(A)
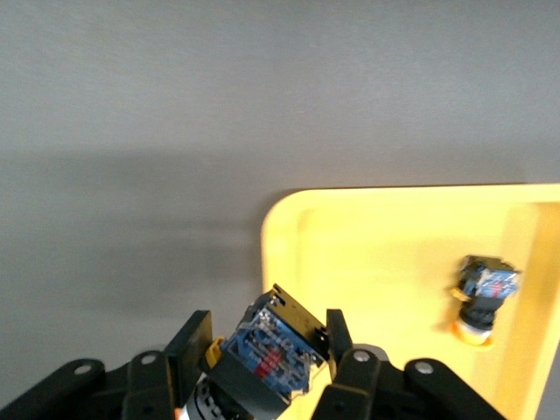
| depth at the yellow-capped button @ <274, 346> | 13.1 cm |
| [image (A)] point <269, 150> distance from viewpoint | 27.2 cm |
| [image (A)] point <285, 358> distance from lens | 13.0 cm |
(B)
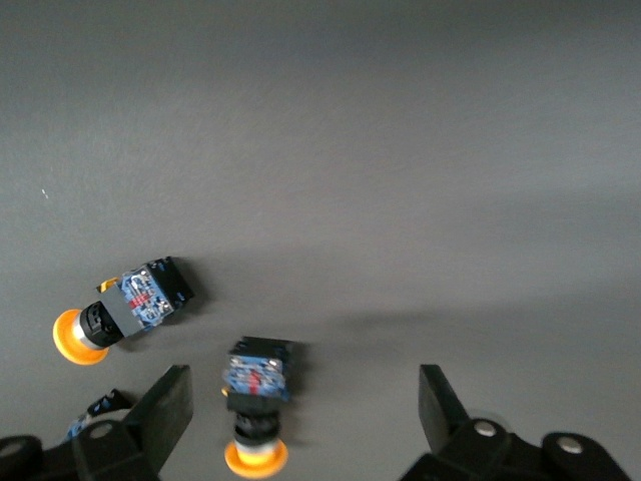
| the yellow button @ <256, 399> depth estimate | 23.5 cm |
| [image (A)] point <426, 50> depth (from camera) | 25.1 cm |
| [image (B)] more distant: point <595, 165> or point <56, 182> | Point <56, 182> |
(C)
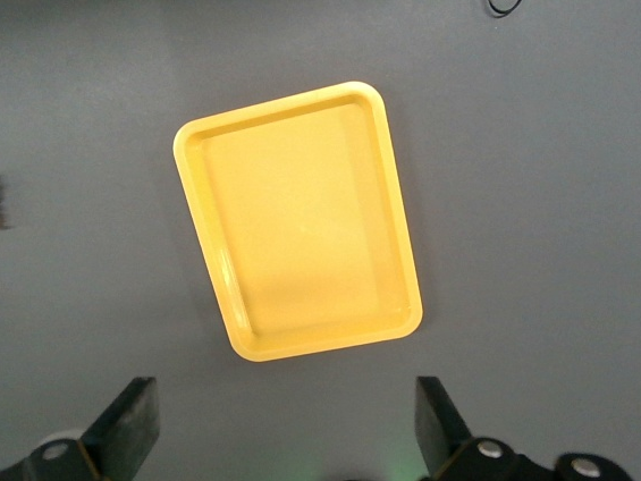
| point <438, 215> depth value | 57.2 cm |
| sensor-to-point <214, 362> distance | 64.8 cm |
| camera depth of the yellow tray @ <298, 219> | 58.4 cm |
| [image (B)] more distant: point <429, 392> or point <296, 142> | Point <296, 142> |
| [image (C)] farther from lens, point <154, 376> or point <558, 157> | Point <154, 376> |
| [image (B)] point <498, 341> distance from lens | 24.3 cm |
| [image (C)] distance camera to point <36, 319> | 64.9 cm |
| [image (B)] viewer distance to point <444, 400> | 12.0 cm |
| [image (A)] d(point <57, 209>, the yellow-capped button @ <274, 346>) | 24.7 cm |
